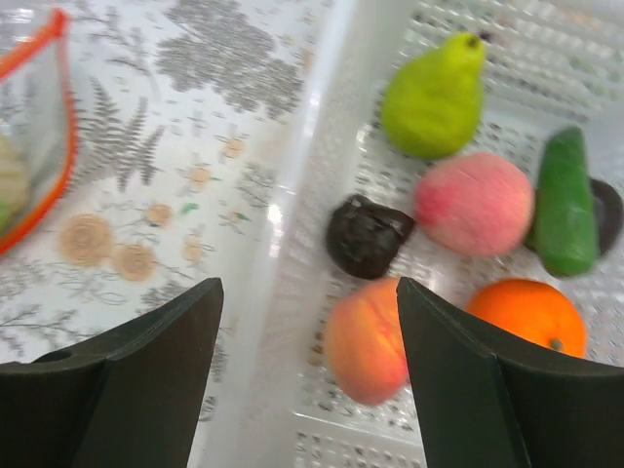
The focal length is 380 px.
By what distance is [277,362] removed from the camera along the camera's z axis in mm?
284

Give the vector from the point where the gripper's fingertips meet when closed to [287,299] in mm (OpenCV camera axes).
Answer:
(-14, 18, 83)

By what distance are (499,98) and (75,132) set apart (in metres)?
0.34

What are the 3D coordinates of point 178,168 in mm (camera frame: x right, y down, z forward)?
(-103, -54, 295)

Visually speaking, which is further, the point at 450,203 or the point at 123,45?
the point at 123,45

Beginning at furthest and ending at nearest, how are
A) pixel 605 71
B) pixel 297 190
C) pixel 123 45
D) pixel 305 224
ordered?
pixel 123 45, pixel 605 71, pixel 305 224, pixel 297 190

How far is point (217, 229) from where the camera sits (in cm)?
29.2

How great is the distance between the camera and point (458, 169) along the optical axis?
0.25 metres

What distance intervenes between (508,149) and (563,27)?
9.5 cm

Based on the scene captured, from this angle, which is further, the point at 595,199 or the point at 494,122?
the point at 494,122

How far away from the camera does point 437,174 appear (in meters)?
0.26

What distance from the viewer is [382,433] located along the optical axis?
28.1cm

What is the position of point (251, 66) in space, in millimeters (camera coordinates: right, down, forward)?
(-50, -139, 309)

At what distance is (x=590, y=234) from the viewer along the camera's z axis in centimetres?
21.5

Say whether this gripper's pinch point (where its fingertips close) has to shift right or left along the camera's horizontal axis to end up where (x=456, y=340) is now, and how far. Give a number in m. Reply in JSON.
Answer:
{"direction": "right", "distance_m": 0.035}

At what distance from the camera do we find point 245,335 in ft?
0.61

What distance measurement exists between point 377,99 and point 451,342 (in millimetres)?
262

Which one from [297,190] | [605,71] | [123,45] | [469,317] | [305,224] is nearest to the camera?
[469,317]

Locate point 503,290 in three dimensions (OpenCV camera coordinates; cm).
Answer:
(12.4, 3.4, 24.7)

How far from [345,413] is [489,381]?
23.3 cm

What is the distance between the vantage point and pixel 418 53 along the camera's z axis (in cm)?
28.7

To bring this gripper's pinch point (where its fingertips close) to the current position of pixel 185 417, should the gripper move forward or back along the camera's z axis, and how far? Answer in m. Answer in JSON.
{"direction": "back", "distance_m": 0.042}

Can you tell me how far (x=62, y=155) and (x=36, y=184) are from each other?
2.9cm

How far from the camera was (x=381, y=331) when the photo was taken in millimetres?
222

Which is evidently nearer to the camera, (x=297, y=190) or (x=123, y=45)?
(x=297, y=190)

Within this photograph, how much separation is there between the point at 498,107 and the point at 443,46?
0.12m

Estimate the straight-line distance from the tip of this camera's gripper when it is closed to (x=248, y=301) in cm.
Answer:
5.0
